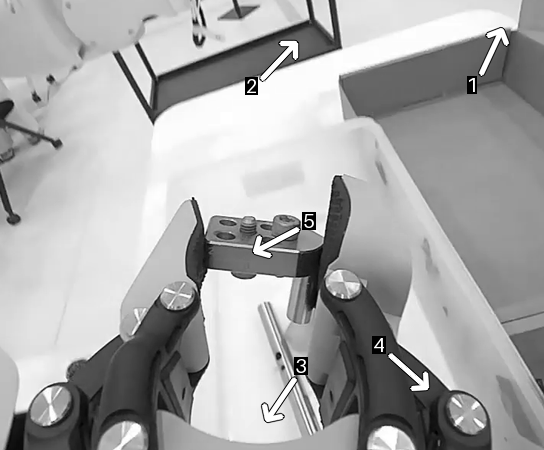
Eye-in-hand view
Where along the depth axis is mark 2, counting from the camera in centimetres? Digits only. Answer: 144.9
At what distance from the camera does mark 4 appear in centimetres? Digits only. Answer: 7.8
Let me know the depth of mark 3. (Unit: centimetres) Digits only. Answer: 28.7
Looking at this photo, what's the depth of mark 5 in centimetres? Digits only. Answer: 11.5
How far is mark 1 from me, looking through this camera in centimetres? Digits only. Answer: 41.8
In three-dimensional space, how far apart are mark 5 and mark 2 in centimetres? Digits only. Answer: 152.5
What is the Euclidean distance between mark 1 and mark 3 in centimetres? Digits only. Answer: 48.7
